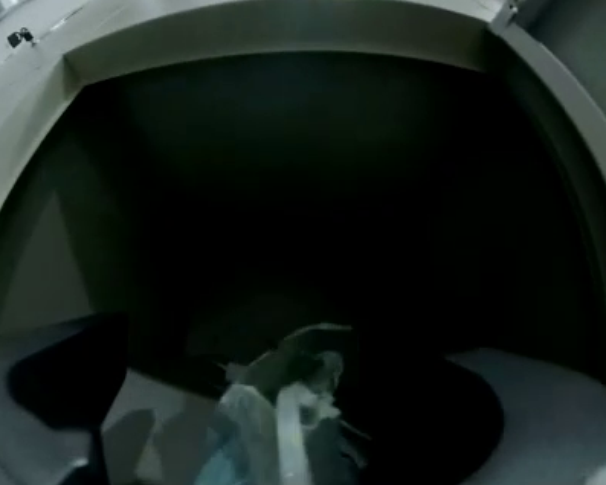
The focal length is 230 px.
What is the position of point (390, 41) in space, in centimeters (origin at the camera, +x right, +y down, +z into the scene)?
(4.4, -8.4, 8.1)

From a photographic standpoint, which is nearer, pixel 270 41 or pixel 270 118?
pixel 270 41

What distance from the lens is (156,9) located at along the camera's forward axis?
0.067 m

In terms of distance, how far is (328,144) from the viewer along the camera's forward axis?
143 mm

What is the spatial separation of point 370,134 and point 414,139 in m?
0.028

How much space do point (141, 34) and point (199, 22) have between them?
0.110 feet

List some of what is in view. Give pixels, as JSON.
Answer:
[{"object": "plastic bag", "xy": [263, 472]}]

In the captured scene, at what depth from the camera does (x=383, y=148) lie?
14.3cm

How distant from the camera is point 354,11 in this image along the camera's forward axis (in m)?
0.070

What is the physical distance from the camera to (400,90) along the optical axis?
0.107 metres

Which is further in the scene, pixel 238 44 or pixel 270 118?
pixel 270 118

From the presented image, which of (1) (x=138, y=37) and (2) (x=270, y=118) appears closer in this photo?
(1) (x=138, y=37)

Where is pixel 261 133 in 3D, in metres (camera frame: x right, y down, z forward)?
(-0.024, -0.070, 0.137)

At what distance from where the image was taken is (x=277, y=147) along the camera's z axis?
0.147 m

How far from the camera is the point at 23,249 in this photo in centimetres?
7.7

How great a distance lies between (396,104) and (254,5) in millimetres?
88

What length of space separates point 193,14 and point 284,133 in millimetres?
85

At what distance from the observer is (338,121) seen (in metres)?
0.127
